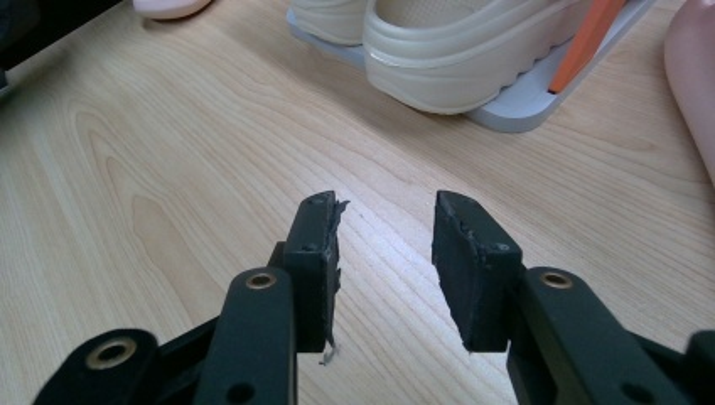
Prompt: Depth comparison between the spot at (x=66, y=66) and the spot at (x=86, y=259): which is farther?
Response: spot at (x=66, y=66)

Prompt: Depth comparison between the spot at (x=533, y=66) and the spot at (x=645, y=233): which is farther?
Response: spot at (x=533, y=66)

Prompt: Is the gap between the camera and the spot at (x=606, y=205) smaller than 10 cm?
Response: No

Prompt: Camera distance of the spot at (x=375, y=189)? Use cm.
Response: 21.7

Prompt: Estimate depth: the spot at (x=150, y=321). Use cm.
Response: 20.4

